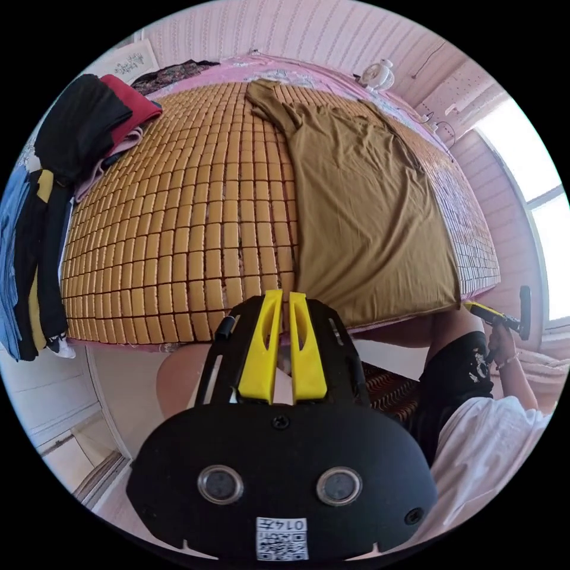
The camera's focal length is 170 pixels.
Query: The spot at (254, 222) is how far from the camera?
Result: 30 centimeters
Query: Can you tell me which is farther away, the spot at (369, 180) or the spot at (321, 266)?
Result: The spot at (369, 180)
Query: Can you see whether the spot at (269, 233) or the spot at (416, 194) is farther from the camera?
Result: The spot at (416, 194)
